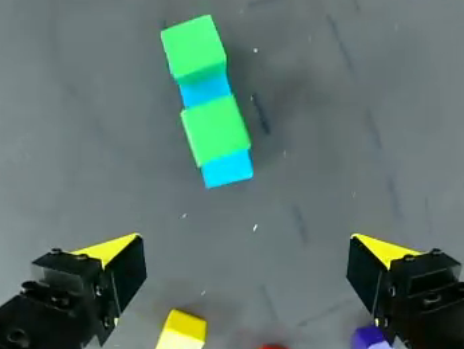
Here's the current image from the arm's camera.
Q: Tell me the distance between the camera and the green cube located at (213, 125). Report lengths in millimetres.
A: 143
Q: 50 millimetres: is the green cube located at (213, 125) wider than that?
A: no
